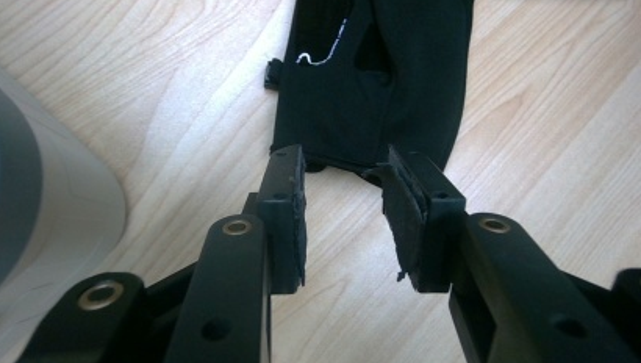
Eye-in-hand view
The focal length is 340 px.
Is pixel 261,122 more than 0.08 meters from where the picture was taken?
yes

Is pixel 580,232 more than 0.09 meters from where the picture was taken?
yes

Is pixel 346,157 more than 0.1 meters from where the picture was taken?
yes

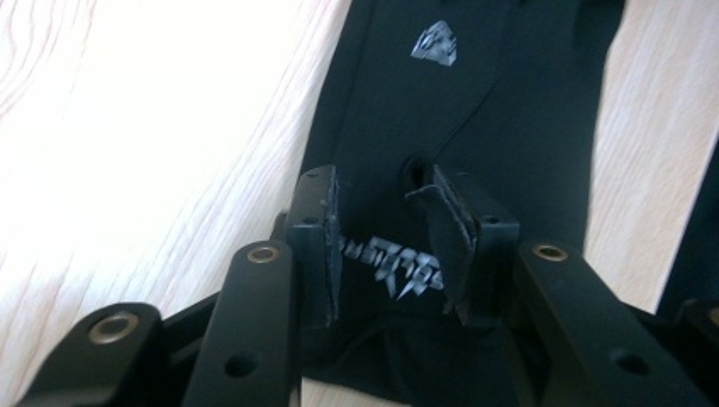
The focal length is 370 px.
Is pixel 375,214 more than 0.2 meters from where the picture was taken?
no

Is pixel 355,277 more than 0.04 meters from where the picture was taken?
yes

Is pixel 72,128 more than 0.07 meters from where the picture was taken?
yes

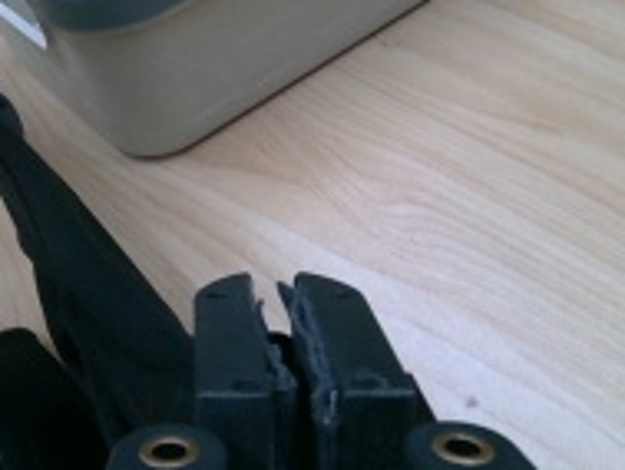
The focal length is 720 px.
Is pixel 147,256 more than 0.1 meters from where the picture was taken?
yes

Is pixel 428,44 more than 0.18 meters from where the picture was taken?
yes

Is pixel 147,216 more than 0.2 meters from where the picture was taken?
yes

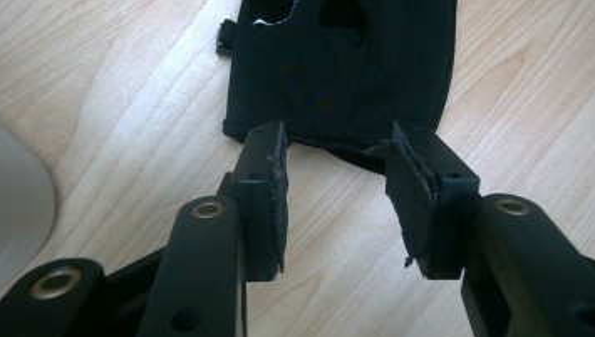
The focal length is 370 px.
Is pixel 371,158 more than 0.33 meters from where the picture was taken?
no

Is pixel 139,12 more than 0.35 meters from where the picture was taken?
no

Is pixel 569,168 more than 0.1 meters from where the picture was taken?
yes

